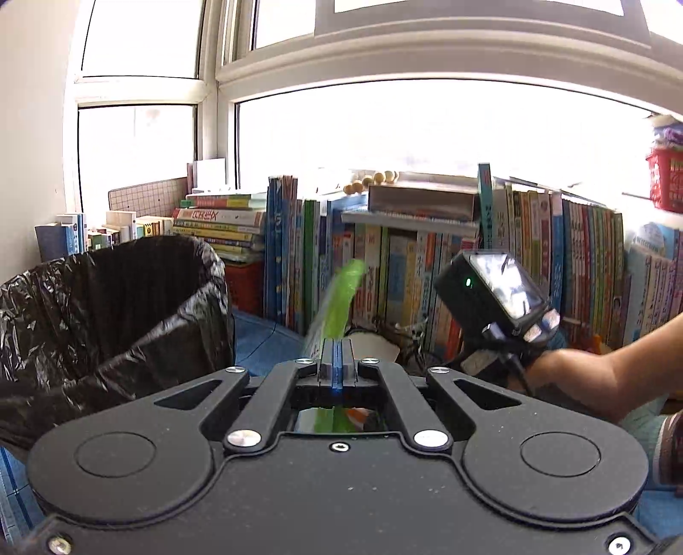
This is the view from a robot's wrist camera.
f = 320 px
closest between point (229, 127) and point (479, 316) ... point (479, 316)
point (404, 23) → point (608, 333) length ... 62.8 centimeters
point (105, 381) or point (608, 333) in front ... point (105, 381)
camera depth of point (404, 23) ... 45.0 centimeters
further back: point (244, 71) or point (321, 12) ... point (244, 71)
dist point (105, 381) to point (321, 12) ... 73.4 centimeters
